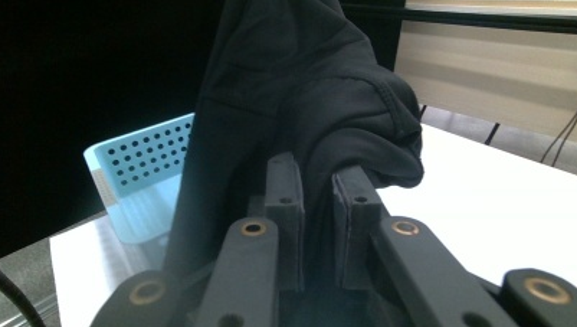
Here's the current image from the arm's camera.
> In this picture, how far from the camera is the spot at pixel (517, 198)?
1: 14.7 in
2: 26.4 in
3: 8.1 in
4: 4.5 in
1
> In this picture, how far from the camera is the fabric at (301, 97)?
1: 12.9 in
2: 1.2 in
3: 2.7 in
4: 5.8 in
4
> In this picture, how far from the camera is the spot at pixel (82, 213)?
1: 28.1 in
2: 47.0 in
2
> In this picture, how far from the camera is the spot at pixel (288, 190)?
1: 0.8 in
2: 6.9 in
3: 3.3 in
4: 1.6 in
3
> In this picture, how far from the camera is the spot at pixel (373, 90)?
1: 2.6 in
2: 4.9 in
2
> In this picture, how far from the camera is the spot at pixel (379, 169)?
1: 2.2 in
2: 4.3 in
2
